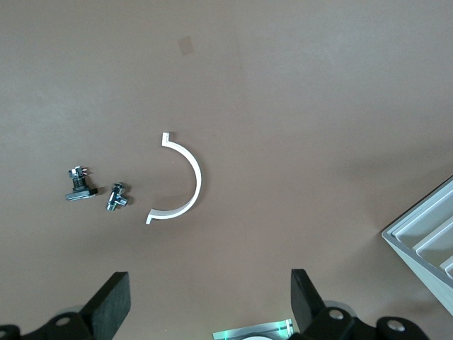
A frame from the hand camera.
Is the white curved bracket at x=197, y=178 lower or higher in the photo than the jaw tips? Higher
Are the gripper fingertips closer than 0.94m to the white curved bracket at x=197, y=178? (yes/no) Yes
